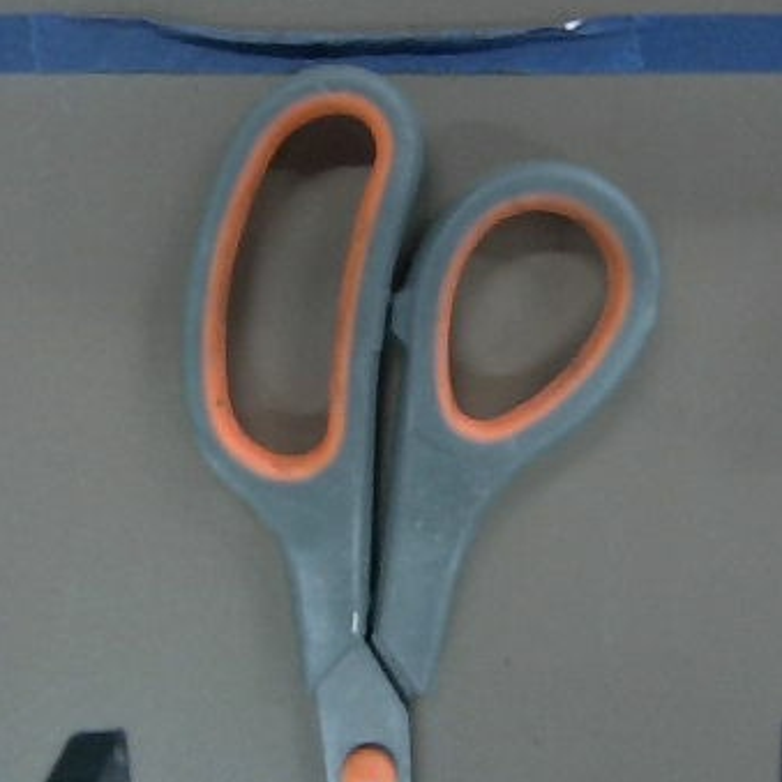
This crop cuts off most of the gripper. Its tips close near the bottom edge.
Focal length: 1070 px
The end-effector-frame vertical offset from the gripper line to the handle at (310, 494) comes out to 3.3 cm up.
In the pointing direction, the distance still to close between the jaws and the handle at (310, 494) is 2.3 cm.
With respect to the gripper tips, the lateral displacement of the handle at (310, 494) is 2.2 cm left.
